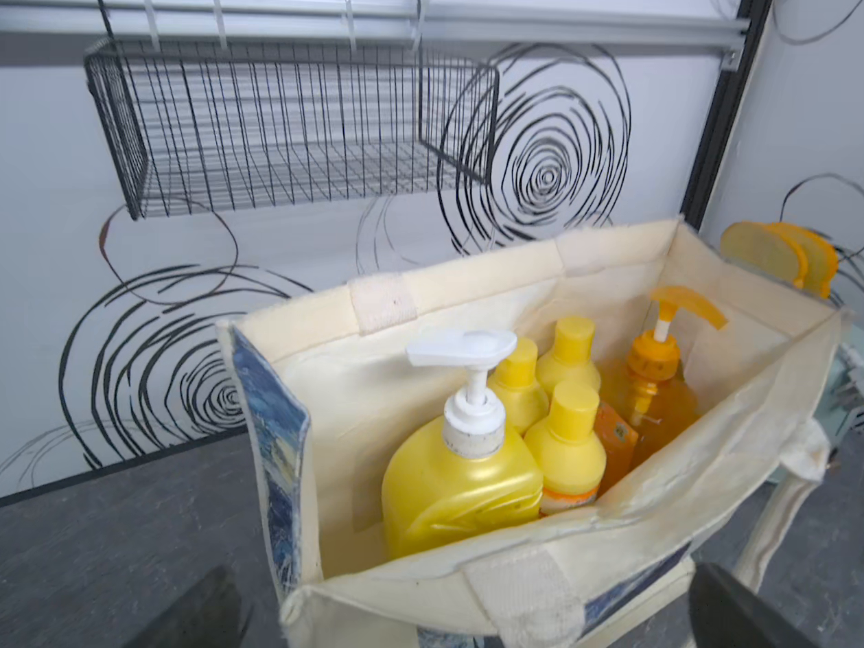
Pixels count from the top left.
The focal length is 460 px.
If the end effector travels 21cm straight along where it's pointed, does it stop short of the yellow pump bottle at (458, 481)?
Options: Yes | No
Answer:
No
The gripper needs to line up with the yellow pump bottle at (458, 481); what side-to-side move does that take?
Answer:
left 0.3cm
Tell me how far the end effector's fingertips are from the amber pump bottle at (649, 388).
Options: 29.5cm | 50.1cm | 85.1cm
Answer:
29.5cm
